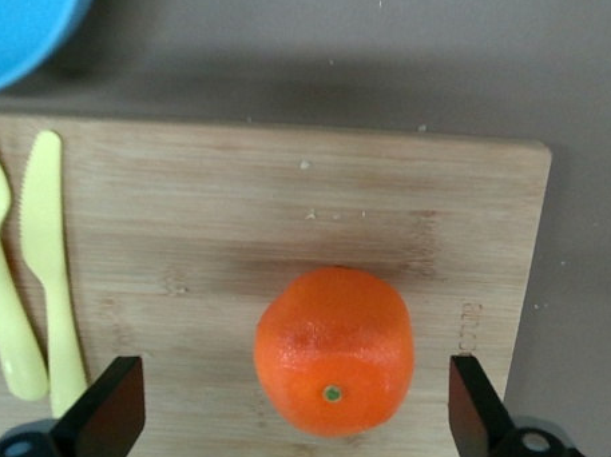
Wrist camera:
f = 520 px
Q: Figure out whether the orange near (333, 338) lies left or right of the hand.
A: right
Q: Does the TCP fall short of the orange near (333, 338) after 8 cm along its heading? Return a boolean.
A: false
